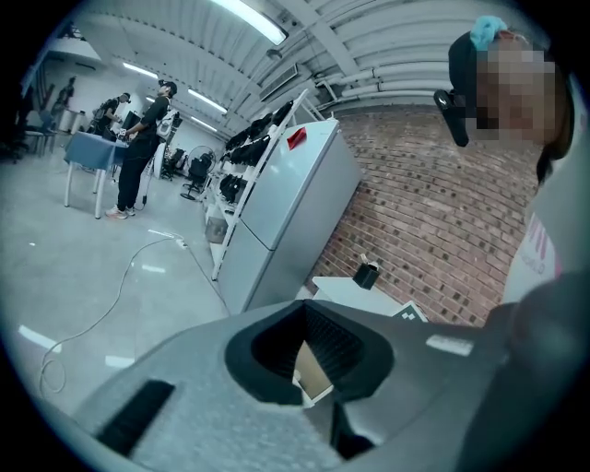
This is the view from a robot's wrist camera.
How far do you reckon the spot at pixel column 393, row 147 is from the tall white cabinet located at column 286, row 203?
It comes to 111.2 cm.
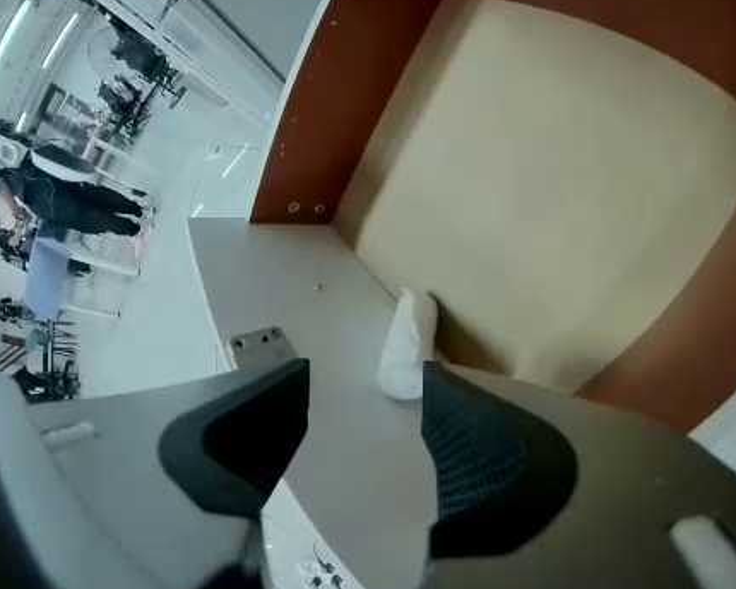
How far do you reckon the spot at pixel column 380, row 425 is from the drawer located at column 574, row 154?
It comes to 20.5 cm.
